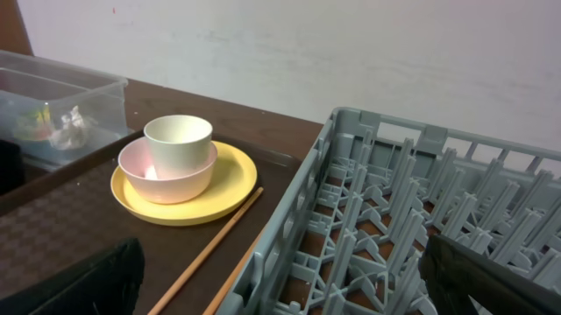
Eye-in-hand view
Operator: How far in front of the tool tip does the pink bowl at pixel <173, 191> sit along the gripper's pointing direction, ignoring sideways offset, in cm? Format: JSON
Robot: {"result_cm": 21.0}
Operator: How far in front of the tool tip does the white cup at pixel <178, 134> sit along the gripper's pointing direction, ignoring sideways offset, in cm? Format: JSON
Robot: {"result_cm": 26.1}
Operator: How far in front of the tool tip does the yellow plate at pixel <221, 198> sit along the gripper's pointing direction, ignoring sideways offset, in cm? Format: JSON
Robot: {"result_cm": 23.8}
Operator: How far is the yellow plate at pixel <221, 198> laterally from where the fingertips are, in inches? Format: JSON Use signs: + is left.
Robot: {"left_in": 2.9}
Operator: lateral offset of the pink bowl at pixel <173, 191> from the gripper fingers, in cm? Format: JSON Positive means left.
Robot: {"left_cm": 12.2}
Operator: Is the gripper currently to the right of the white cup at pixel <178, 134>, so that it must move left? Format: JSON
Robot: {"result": true}
